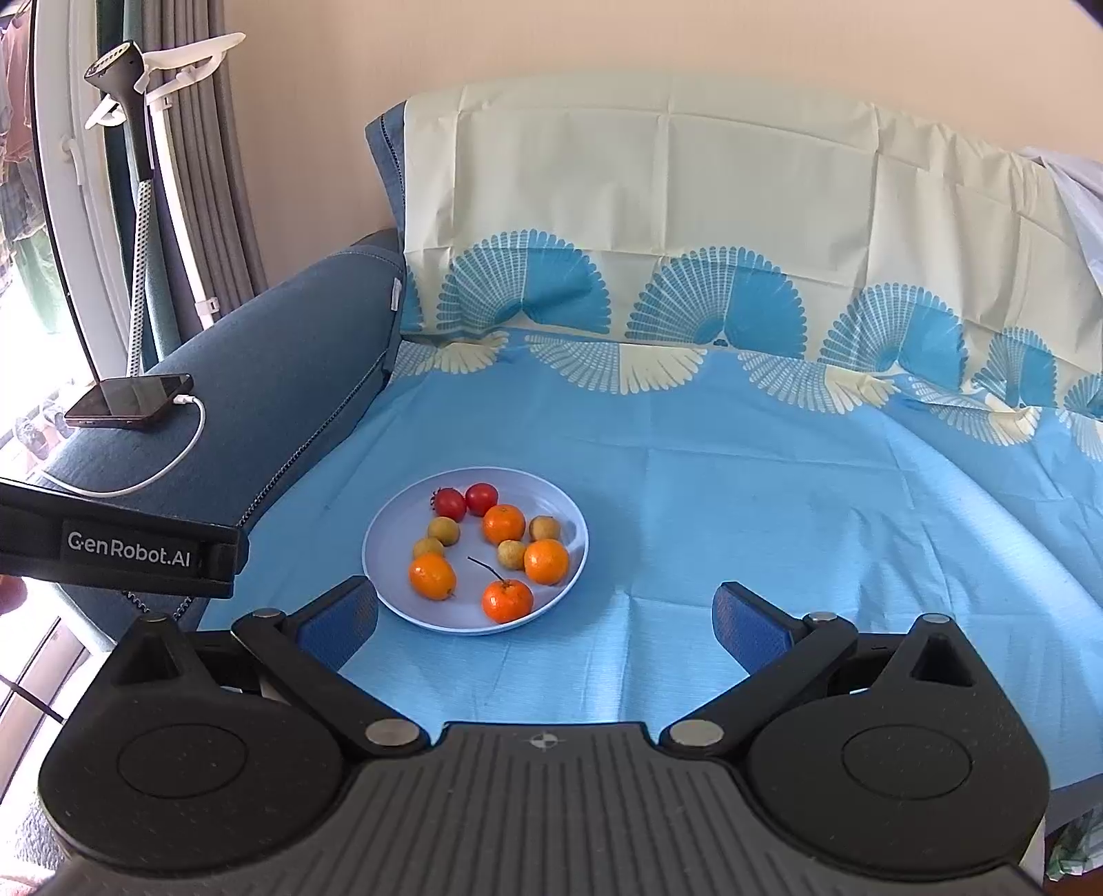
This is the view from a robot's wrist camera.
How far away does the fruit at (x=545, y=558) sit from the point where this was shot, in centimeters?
That's 41.1 centimeters.

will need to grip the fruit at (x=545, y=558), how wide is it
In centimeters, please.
Roughly 3.6 centimeters.

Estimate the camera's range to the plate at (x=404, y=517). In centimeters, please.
Approximately 47.7 centimeters.

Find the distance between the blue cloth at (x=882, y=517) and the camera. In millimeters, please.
It's about 460 millimeters away.

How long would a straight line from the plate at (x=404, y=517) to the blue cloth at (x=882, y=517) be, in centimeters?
They're about 49.0 centimeters apart.

